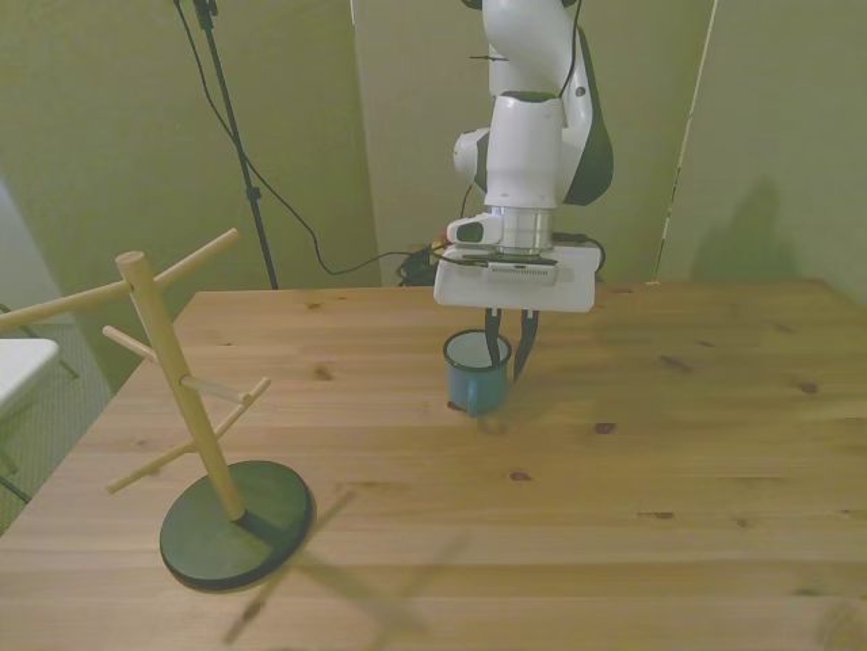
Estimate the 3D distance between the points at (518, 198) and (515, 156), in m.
0.045
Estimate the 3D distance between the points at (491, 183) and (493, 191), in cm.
1.3
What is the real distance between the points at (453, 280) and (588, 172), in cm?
21.8
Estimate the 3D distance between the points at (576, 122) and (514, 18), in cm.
16.3
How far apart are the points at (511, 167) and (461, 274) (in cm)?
13.8
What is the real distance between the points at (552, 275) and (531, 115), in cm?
18.5
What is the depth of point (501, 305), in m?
0.661
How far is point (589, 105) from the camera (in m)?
0.696
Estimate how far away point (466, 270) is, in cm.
65.2
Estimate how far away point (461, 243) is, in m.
0.628
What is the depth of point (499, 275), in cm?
64.9
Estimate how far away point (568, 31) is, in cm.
70.9
